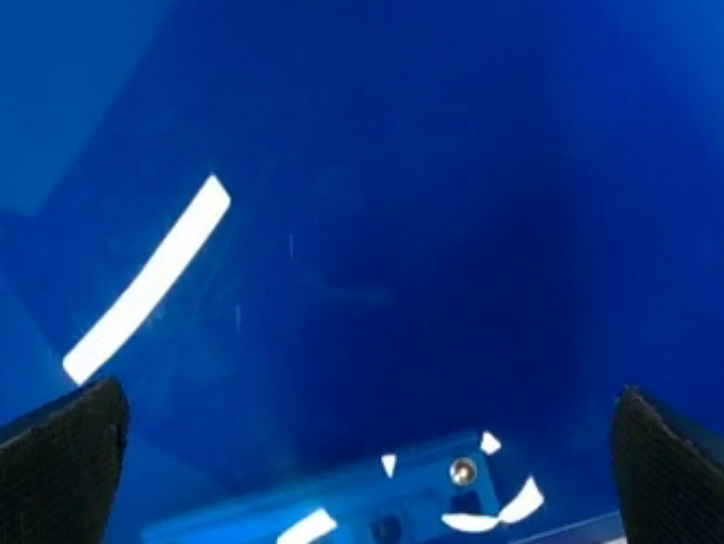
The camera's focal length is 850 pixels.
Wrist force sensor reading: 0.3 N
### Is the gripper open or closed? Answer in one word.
Open

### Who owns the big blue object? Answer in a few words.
Can't tell from the photo.

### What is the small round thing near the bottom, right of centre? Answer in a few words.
A shiny metal rivet or screw.

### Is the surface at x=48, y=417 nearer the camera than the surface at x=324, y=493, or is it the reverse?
the surface at x=48, y=417

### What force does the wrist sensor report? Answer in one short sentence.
The wrist sensor reports a force of 0.3 N.

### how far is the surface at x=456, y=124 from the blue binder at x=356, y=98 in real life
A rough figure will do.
3 centimetres

